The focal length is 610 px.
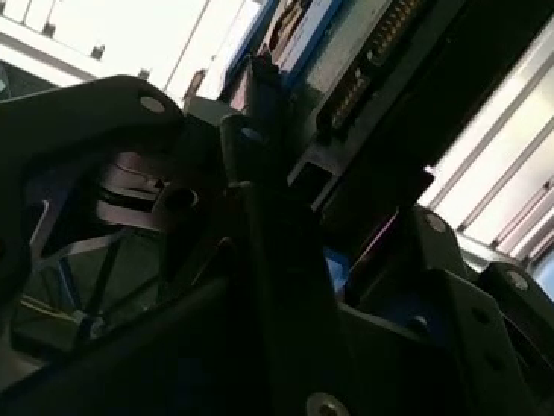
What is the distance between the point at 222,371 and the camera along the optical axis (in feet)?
0.24

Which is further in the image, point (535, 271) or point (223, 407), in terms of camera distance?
point (535, 271)

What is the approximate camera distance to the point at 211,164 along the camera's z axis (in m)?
0.12

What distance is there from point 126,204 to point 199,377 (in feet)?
0.15

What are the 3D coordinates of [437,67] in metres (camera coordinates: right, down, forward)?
(0.029, -0.025, 0.106)

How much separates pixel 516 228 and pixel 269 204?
0.53 meters

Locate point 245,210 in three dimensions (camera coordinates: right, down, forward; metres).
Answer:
(-0.005, 0.000, 0.092)

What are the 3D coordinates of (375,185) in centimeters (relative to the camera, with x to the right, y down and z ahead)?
(2.0, -0.4, 12.1)

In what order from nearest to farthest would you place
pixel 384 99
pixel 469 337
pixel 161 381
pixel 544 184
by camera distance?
pixel 161 381
pixel 469 337
pixel 384 99
pixel 544 184

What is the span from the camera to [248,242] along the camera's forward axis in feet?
0.28

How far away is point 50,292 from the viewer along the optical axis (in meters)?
1.65

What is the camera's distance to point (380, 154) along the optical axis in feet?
0.38

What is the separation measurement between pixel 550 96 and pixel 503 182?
0.288ft

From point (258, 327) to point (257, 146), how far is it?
0.157ft

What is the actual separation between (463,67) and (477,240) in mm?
500

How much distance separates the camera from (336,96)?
0.12 metres

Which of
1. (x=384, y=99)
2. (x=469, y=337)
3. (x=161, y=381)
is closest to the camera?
(x=161, y=381)

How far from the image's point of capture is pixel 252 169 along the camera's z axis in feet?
0.35

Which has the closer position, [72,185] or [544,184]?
[72,185]

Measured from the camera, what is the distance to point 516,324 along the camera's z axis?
113 millimetres

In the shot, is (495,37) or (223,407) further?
(495,37)

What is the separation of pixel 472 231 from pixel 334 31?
463mm

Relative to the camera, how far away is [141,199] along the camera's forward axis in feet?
0.36
